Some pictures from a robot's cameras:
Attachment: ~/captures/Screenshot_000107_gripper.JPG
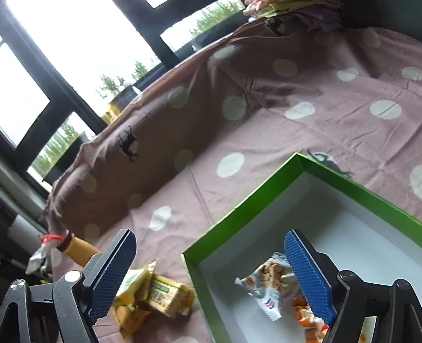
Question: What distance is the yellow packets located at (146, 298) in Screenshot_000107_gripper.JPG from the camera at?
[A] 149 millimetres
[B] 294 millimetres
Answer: B

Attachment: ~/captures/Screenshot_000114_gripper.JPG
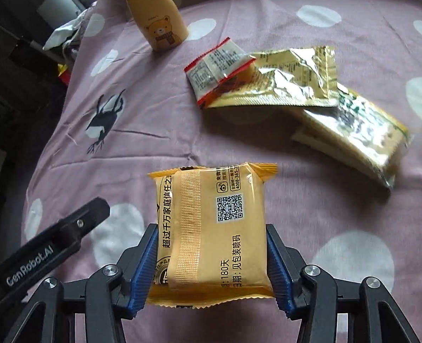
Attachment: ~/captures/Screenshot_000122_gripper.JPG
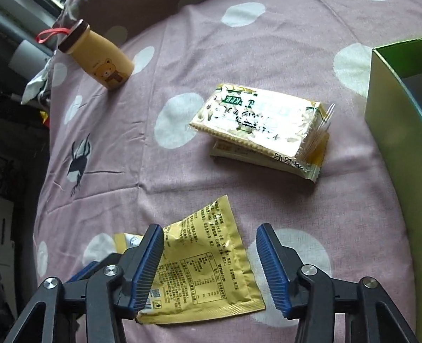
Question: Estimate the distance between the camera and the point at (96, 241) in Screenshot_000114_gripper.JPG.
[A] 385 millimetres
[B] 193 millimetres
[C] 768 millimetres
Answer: B

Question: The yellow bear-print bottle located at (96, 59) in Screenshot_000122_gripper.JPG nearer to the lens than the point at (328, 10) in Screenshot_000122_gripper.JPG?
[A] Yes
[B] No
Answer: B

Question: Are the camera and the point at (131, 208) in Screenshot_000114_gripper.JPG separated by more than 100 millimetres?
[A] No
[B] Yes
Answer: B

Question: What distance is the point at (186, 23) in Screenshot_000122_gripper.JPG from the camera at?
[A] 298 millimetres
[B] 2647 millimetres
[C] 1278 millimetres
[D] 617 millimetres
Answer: A

